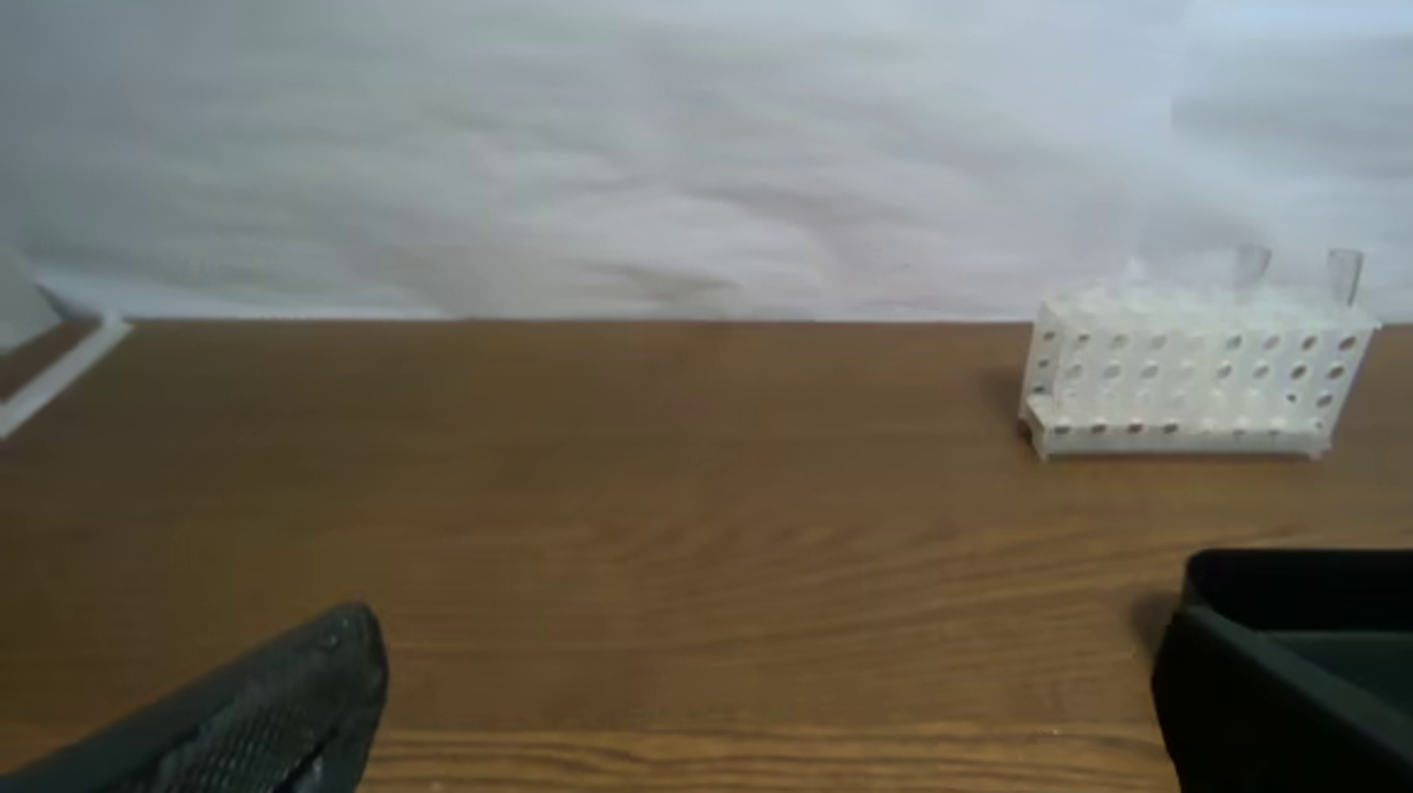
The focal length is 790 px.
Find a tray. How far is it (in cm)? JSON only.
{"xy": [1367, 618], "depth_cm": 35.1}
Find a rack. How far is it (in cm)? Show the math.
Position in the image: (1197, 367)
Edges: (1031, 352), (1362, 352)
Size in pixels = 1362 - 1031 = 331 px
Real size ≈ 18.5 cm
Distance from the camera = focal length × real size / size in pixels = 790 × 18.5 / 331 = 44.2 cm
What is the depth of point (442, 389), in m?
0.547
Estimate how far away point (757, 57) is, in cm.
55.3
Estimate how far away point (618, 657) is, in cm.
34.4
